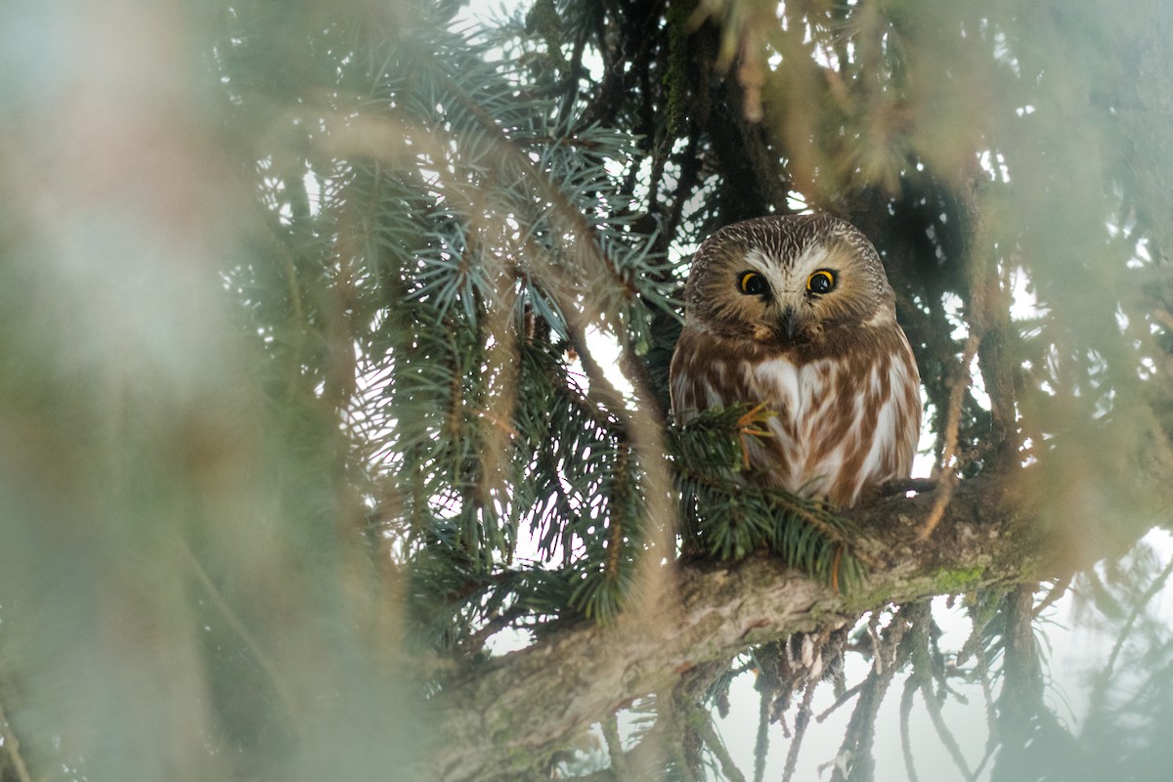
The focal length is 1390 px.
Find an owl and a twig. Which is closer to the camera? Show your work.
Owl: pixel (802, 353), depth ≈ 71.5 cm
Twig: pixel (951, 440), depth ≈ 53.1 cm
Compare the depths: 53.1 < 71.5
Answer: twig
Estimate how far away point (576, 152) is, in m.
0.524
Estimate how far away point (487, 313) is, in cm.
53.3
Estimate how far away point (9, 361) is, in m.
0.396
